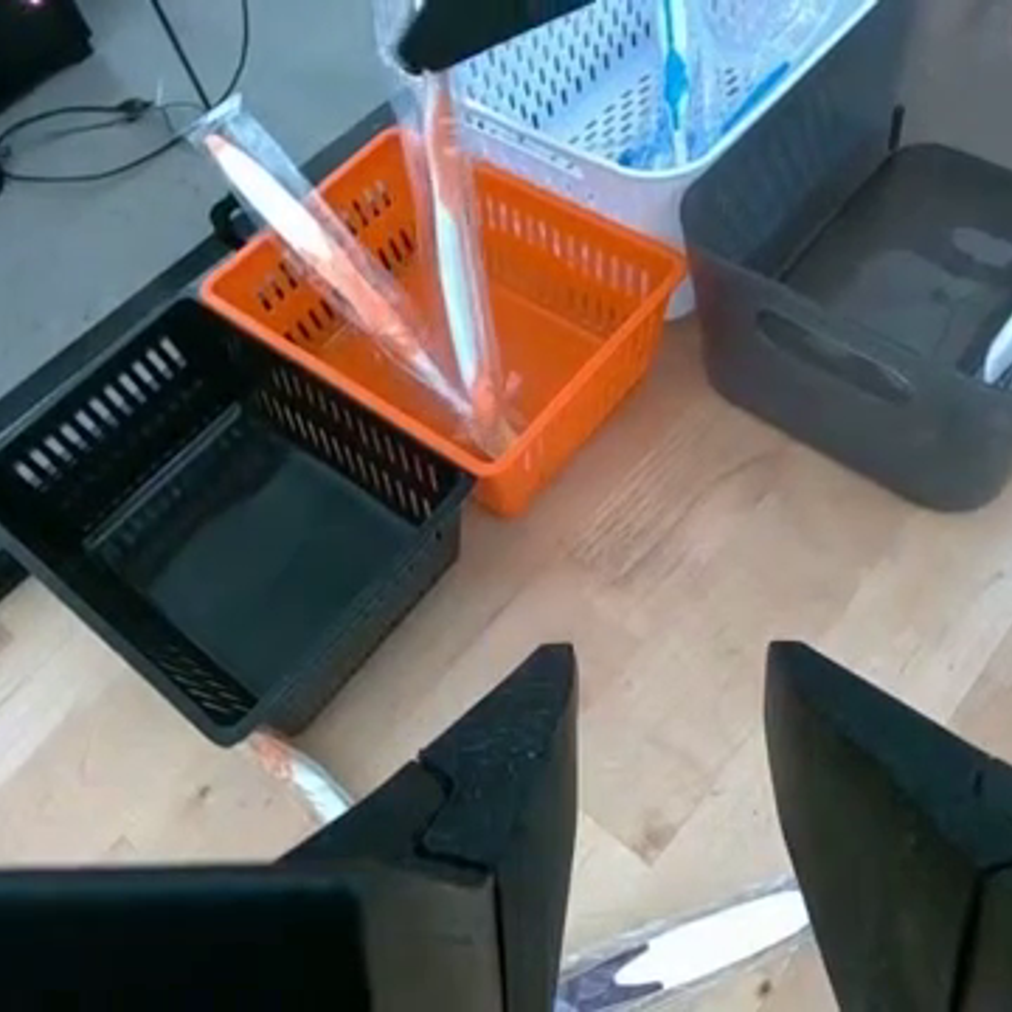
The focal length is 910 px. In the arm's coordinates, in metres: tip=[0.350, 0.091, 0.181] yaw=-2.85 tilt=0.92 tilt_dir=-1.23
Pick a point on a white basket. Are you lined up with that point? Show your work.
White basket: at (563, 88)
Going straight down, the gripper lands at: (655, 923)
Gap right in the picture ≈ -0.029 m
Gap up in the picture ≈ 0.364 m
Picture right, in the arm's axes = (cos(yaw), sin(yaw)) = (cos(-2.85), sin(-2.85)) = (-0.958, -0.287)
Picture up, in the arm's axes = (-sin(yaw), cos(yaw)) = (0.287, -0.958)
Move = gap right * picture right + gap up * picture up = -0.029 * (-0.958, -0.287) + 0.364 * (0.287, -0.958) = (0.132, -0.340) m
Target = tip + move = (0.350, 0.091) + (0.132, -0.340) = (0.482, -0.249) m
Length of the move = sqrt(0.132^2 + (-0.340)^2) = 0.365 m
Lined up (within 0.02 m)? 0.365 >= 0.02, so no
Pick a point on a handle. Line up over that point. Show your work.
Handle: at (788, 335)
Going straight down, the gripper lands at: (655, 923)
Gap right in the picture ≈ 0.050 m
Gap up in the picture ≈ 0.167 m
Picture right, in the arm's axes = (cos(yaw), sin(yaw)) = (cos(-2.85), sin(-2.85)) = (-0.958, -0.287)
Picture up, in the arm's axes = (-sin(yaw), cos(yaw)) = (0.287, -0.958)
Move = gap right * picture right + gap up * picture up = 0.050 * (-0.958, -0.287) + 0.167 * (0.287, -0.958) = (0.000, -0.174) m
Target = tip + move = (0.350, 0.091) + (0.000, -0.174) = (0.350, -0.083) m
Length of the move = sqrt(0.000^2 + (-0.174)^2) = 0.174 m
Already lined up (within 0.02 m)? 0.174 >= 0.02, so no
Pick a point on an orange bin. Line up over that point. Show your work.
Orange bin: at (583, 279)
Going straight down, the gripper lands at: (655, 923)
Gap right in the picture ≈ -0.019 m
Gap up in the picture ≈ 0.228 m
Picture right, in the arm's axes = (cos(yaw), sin(yaw)) = (cos(-2.85), sin(-2.85)) = (-0.958, -0.287)
Picture up, in the arm's axes = (-sin(yaw), cos(yaw)) = (0.287, -0.958)
Move = gap right * picture right + gap up * picture up = -0.019 * (-0.958, -0.287) + 0.228 * (0.287, -0.958) = (0.084, -0.213) m
Target = tip + move = (0.350, 0.091) + (0.084, -0.213) = (0.434, -0.122) m
Length of the move = sqrt(0.084^2 + (-0.213)^2) = 0.229 m
Already lined up (within 0.02 m)? 0.229 >= 0.02, so no
